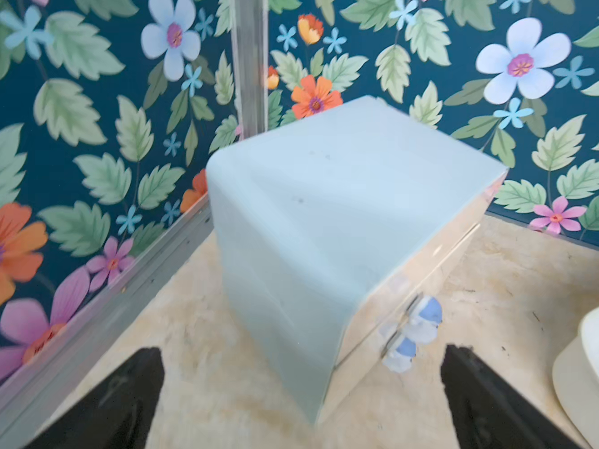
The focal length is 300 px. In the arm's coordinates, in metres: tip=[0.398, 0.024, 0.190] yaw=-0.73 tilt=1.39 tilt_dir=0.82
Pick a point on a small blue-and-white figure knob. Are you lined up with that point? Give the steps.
Small blue-and-white figure knob: at (426, 312)
Going straight down, the gripper lands: below the image
Offset right in the image ~ 0.087 m
Offset up in the image ~ 0.071 m
Image right, in the arm's axes = (cos(yaw), sin(yaw)) = (cos(-0.73), sin(-0.73)) = (0.745, -0.667)
Image up, in the arm's axes = (-sin(yaw), cos(yaw)) = (0.667, 0.745)
Move = offset right * image right + offset up * image up = 0.087 * (0.745, -0.667) + 0.071 * (0.667, 0.745) = (0.112, -0.005) m
New position = tip + move = (0.398, 0.024) + (0.112, -0.005) = (0.510, 0.019) m
Length of the move = sqrt(0.112**2 + (-0.005)**2) = 0.112 m
Lined up (within 0.02 m)? 0.112 >= 0.02, so no
